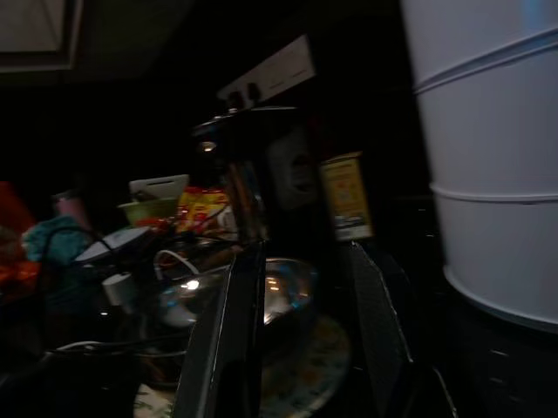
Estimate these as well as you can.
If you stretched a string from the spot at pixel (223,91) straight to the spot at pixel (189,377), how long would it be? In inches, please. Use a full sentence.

Measured point to point, the spot at pixel (223,91) and the spot at pixel (189,377) are 37.2 inches apart.

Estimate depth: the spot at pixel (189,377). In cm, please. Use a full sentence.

The range from the camera to the spot at pixel (189,377) is 6.5 centimeters.

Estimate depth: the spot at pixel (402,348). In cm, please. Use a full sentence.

The estimated depth of the spot at pixel (402,348) from the camera is 6.8 centimeters.

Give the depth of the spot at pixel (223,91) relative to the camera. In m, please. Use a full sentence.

Relative to the camera, the spot at pixel (223,91) sits at a depth of 0.941 meters.

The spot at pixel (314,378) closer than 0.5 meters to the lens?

Yes

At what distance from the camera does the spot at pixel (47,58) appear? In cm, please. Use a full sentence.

The distance from the camera to the spot at pixel (47,58) is 100.0 centimeters.

